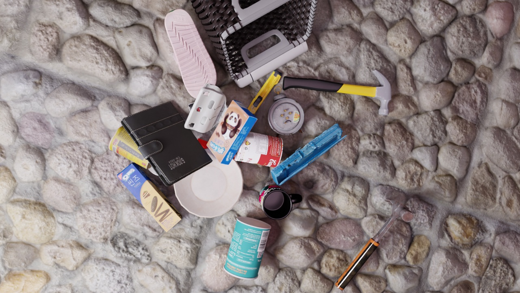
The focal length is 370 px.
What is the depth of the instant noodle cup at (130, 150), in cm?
98.8
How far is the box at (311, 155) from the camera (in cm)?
104.4
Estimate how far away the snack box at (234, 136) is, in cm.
98.6
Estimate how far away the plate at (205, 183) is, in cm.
103.1
